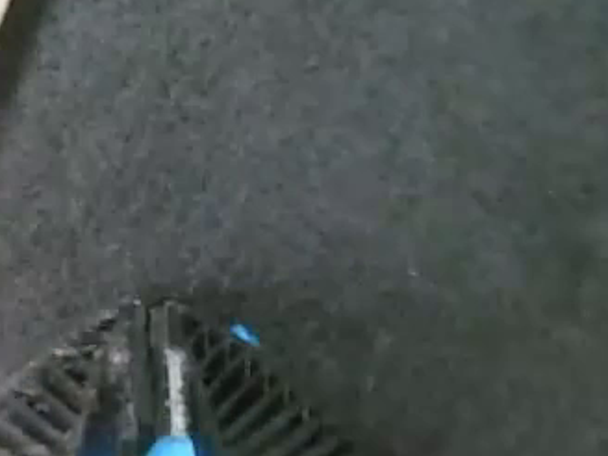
- Give me the depth of point 280,266.
a. 3 inches
b. 5 inches
- b.
- Using depth, how far is point 393,54 from point 527,154 in inches? No need to be exact.
- 1 inch
- Work out how far point 519,425 is from the camera's viewpoint.
a. 3 inches
b. 5 inches
c. 2 inches
- b.
- If I'm looking through this camera, how far away is point 299,80?
a. 5 inches
b. 8 inches
c. 3 inches
- a.
- Work out how far point 280,266 is from point 154,126.
a. 1 inch
b. 2 inches
- a.
